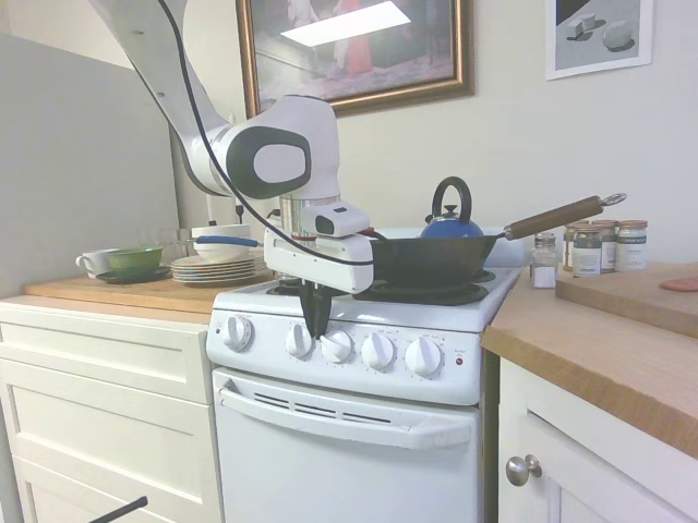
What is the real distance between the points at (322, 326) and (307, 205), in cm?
19.6
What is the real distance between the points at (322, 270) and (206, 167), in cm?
20.3
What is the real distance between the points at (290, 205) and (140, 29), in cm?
25.2
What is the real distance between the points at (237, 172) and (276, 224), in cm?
17.1
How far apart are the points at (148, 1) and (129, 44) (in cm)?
7.2
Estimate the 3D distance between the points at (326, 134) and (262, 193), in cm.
12.0
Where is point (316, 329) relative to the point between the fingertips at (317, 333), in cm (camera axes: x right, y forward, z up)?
0.0, -1.8, 1.0
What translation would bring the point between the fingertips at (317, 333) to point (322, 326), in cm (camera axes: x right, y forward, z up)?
0.8, -1.4, 1.4
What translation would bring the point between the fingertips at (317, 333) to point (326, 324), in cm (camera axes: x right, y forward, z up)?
1.4, -0.8, 1.6
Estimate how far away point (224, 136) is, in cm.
51.1
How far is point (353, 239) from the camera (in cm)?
57.0
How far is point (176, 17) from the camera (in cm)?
45.4
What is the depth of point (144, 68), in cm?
50.1
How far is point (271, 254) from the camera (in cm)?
68.1
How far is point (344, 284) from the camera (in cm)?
58.5
